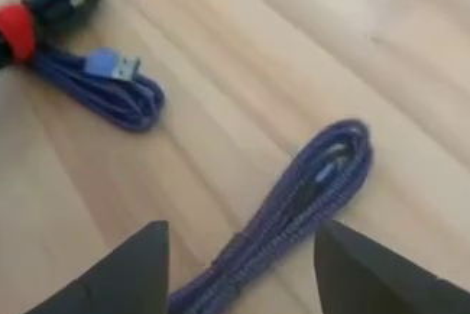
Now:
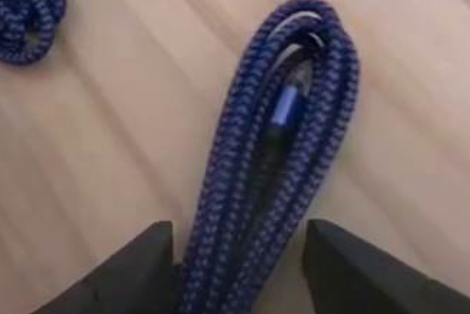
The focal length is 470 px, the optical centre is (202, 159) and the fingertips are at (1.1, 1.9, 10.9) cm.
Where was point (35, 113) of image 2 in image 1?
[144, 158]
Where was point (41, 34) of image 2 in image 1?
[150, 116]
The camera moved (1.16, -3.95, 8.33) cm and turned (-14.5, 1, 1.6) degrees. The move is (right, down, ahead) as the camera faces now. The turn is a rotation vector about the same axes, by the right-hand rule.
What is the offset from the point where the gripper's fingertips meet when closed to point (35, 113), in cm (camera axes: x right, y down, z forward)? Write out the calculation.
Match in image 1: (144, 158)
Lens distortion: small
Corrected for the turn = (144, 158) rotated by (14.5, -1, -1.6) degrees = (132, 38)
Disparity in x = 132 - 35 = 97 px
Pixels from centre = 132 - 202 = -70 px
Depth = (focal length × move right - pixels from centre × move ahead) / disparity = (470 × 1.16 - (-70) × 8.33) / 97 = (545.2 - (-583.1)) / 97 = 1128.3 / 97 = 11.6 cm
Right of the camera = (x - centre x) × depth / focal length = (35 - 202) × 11.6 / 470 = -4.1 cm
Down from the camera = (y - centre y) × depth / focal length = (113 - 159) × 11.6 / 470 = -1.1 cm
Offset = (right, down, depth) - fingertips = (-4.1, -1.1, 11.6) - (1.1, 1.9, 10.9) = (-5.2, -3.0, 0.7) cm
Between the fingers? no
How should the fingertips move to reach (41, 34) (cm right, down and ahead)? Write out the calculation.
Match in image 1: (150, 116)
Lens distortion: small
Corrected for the turn = (150, 116) rotated by (14.5, -1, -1.6) degrees = (135, -8)
Disparity in x = 135 - 41 = 94 px
Pixels from centre = 135 - 202 = -67 px
Depth = (focal length × move right - pixels from centre × move ahead) / disparity = (470 × 1.16 - (-67) × 8.33) / 94 = (545.2 - (-558.11)) / 94 = 1103.31 / 94 = 11.7 cm
Right of the camera = (x - centre x) × depth / focal length = (41 - 202) × 11.7 / 470 = -4.0 cm
Down from the camera = (y - centre y) × depth / focal length = (34 - 159) × 11.7 / 470 = -3.1 cm
Offset = (right, down, depth) - fingertips = (-4.0, -3.1, 11.7) - (1.1, 1.9, 10.9) = (-5.1, -5.0, 0.8) cm
Between the fingers? no
